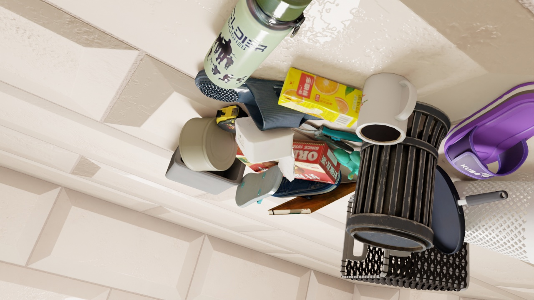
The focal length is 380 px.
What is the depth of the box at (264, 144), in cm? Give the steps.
Endpoints: (236, 119), (293, 179)
True size ≈ 17.2 cm
Size in pixels = √((293 − 236)² + (179 − 119)²) = 83 px
Distance = focal length × true size ÷ size in pixels = 380 × 17.2 ÷ 83 = 78.7 cm
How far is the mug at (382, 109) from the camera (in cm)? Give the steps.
Endpoints: (392, 73), (379, 144)
True size ≈ 11.4 cm
Size in pixels = √((392 − 379)² + (144 − 73)²) = 72 px
Distance = focal length × true size ÷ size in pixels = 380 × 11.4 ÷ 72 = 60.2 cm
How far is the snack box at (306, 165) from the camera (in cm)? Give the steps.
Endpoints: (237, 148), (340, 164)
True size ≈ 25.3 cm
Size in pixels = √((340 − 237)² + (164 − 148)²) = 104 px
Distance = focal length × true size ÷ size in pixels = 380 × 25.3 ÷ 104 = 92.4 cm
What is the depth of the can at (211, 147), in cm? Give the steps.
Endpoints: (178, 144), (236, 144)
True size ≈ 13.6 cm
Size in pixels = 236 − 178 = 58 px
Distance = focal length × true size ÷ size in pixels = 380 × 13.6 ÷ 58 = 89.1 cm
